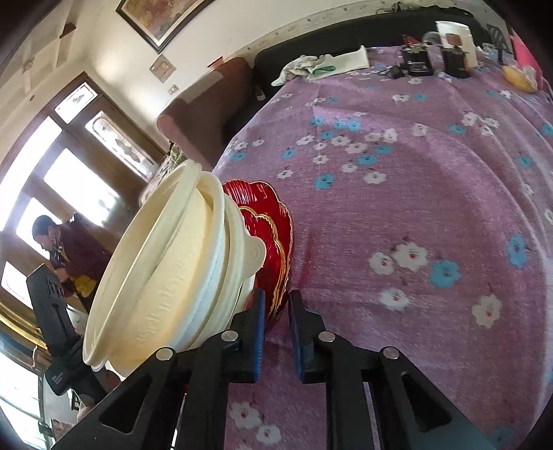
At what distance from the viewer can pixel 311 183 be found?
0.227m

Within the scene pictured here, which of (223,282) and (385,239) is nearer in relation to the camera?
(223,282)

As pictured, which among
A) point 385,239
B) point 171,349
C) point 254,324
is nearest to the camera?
point 171,349

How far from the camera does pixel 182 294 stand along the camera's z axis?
8.5 centimetres

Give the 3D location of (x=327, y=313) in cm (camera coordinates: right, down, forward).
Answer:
(3.9, 5.3, 14.2)

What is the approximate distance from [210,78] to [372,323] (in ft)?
5.488

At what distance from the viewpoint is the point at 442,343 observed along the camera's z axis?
0.089m

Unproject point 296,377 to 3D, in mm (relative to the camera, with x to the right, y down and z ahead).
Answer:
(16, 96, 124)

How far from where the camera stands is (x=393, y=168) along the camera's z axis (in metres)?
0.179

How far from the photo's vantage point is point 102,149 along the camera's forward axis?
205.3cm

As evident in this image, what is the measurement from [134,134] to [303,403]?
3561 mm

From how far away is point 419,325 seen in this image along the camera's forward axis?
4.08 inches

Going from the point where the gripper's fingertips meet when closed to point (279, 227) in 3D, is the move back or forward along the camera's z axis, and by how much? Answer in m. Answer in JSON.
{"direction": "forward", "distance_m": 0.034}

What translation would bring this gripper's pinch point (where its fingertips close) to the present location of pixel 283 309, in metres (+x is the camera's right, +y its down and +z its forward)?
(0.007, 0.019, 0.032)

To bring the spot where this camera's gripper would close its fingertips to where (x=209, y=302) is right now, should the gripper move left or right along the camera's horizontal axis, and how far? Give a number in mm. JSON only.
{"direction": "left", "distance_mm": 31}

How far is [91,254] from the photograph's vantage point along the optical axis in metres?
0.923

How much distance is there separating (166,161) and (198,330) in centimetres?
294.8

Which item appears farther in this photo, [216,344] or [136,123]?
[136,123]

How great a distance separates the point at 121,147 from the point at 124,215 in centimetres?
102.0

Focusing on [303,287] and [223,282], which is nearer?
[223,282]

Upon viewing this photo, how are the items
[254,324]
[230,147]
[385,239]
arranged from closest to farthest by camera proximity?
[254,324], [385,239], [230,147]

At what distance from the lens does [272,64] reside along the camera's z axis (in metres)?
1.192

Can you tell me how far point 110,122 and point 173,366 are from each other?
355.7 cm

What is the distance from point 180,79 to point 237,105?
1.131 m

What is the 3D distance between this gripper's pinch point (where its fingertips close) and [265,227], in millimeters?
56

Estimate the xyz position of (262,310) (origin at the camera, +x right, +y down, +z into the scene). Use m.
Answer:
(-0.005, 0.035, 0.100)

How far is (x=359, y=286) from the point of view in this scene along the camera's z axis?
14.2 centimetres
